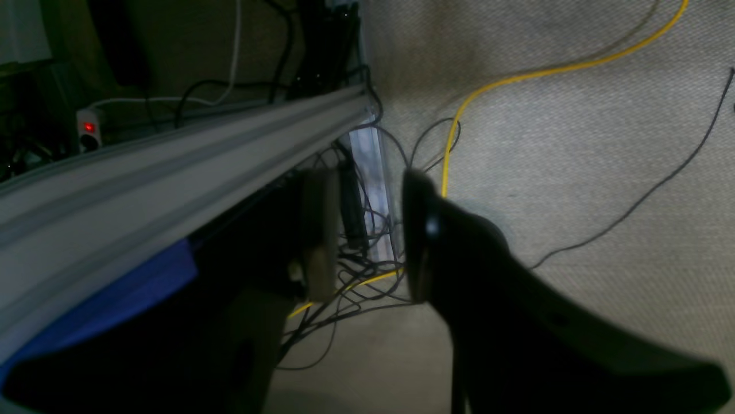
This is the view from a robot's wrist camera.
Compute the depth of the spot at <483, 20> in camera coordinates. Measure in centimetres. 57.5 cm
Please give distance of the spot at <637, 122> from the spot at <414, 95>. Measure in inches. 16.4 in
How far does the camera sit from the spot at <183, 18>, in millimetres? 707 mm
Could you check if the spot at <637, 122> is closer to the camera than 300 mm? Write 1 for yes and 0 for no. 0
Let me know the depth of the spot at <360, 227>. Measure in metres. 0.701 m
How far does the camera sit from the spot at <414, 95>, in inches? 26.2 in
